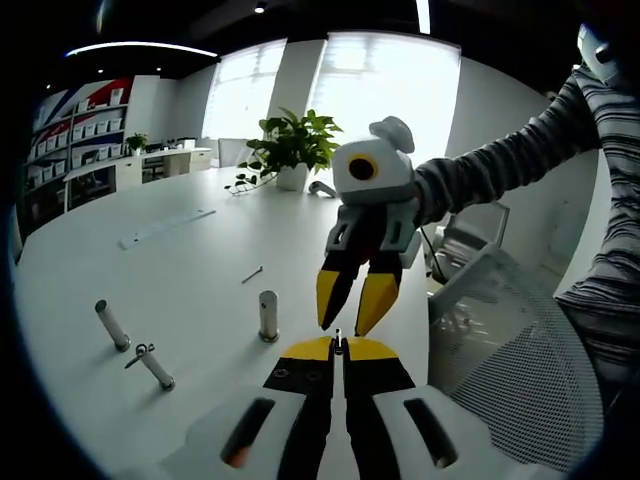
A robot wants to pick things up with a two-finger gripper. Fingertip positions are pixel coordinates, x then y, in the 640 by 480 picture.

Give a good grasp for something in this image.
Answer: [[250, 314], [286, 316]]

